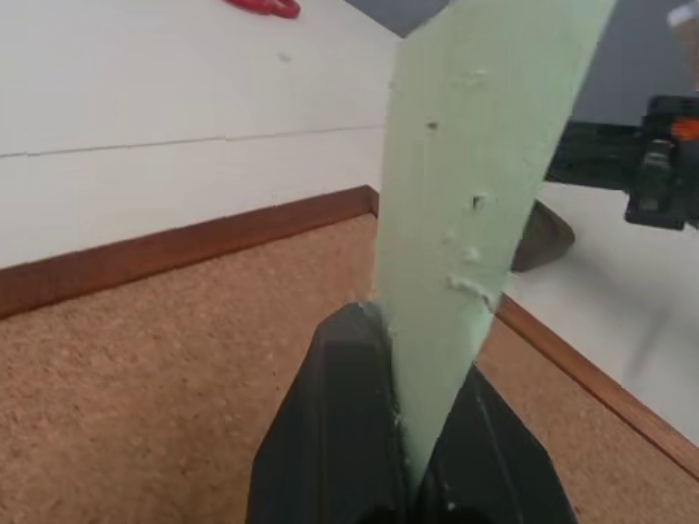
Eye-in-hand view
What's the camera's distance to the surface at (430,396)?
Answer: 2.6 inches
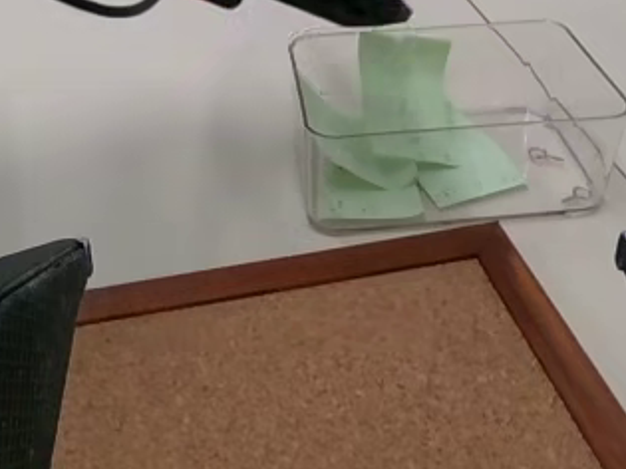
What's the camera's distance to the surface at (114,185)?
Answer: 16.5 inches
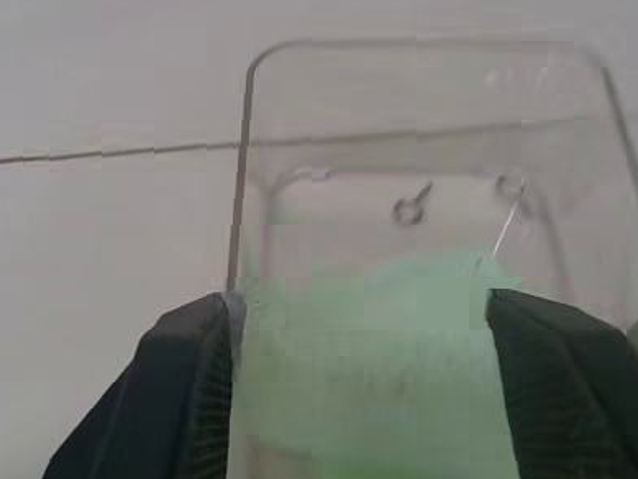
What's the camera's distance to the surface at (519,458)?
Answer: 3.5 inches
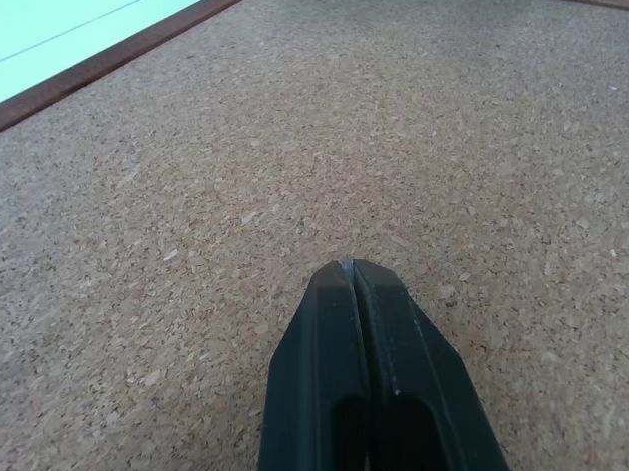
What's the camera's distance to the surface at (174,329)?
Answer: 4.0 inches
